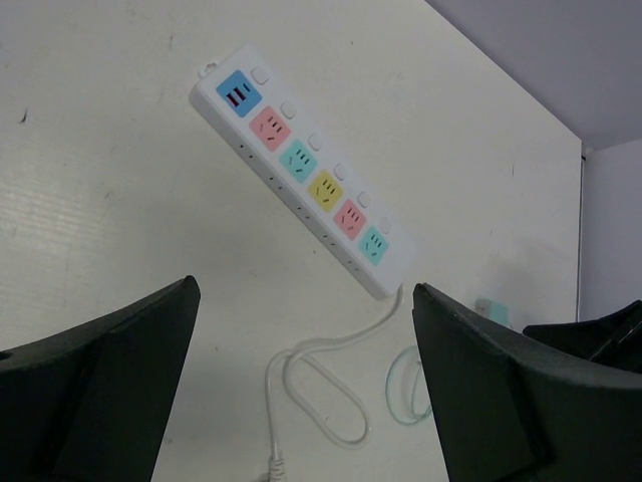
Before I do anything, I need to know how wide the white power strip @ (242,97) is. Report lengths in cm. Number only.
7.9
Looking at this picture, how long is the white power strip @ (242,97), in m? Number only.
0.296
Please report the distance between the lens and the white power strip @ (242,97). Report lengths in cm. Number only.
36.3
